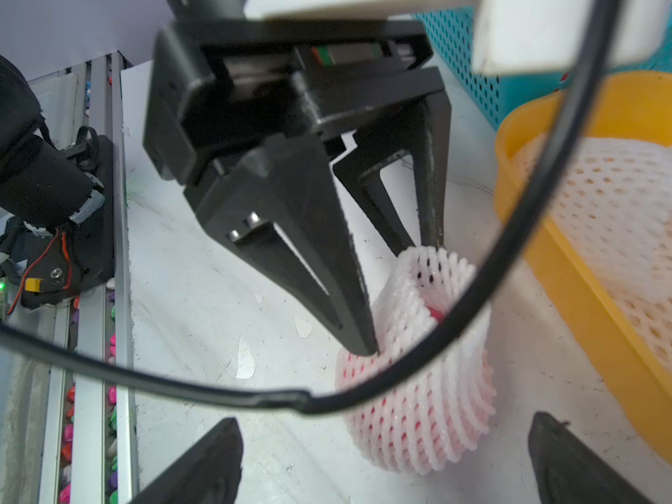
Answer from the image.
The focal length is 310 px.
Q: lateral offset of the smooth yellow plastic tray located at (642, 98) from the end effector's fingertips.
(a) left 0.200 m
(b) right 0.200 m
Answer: b
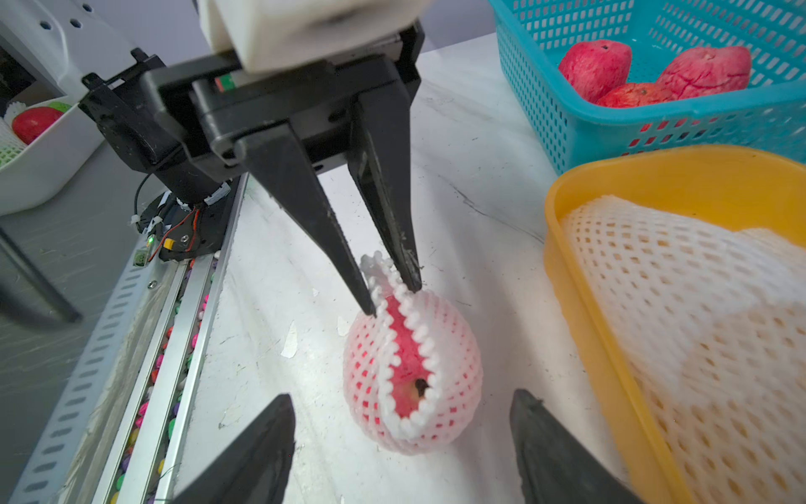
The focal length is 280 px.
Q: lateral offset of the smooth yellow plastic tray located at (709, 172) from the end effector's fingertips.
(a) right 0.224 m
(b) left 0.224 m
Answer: a
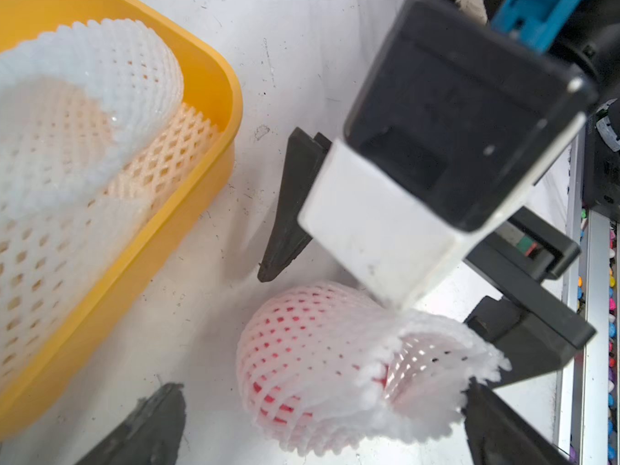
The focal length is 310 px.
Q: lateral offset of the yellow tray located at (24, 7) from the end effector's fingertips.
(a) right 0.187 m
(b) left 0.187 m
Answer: b
